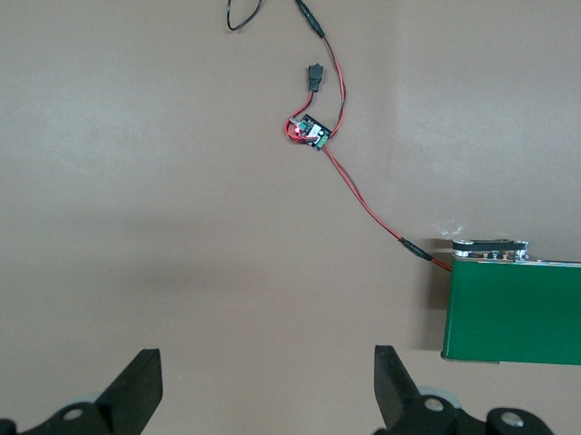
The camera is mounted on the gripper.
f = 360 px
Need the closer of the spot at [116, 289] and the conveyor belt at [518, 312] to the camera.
The conveyor belt at [518, 312]
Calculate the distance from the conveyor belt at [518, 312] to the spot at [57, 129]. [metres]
0.749 m
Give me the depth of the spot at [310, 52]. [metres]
0.541 m
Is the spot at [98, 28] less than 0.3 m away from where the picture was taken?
Nope
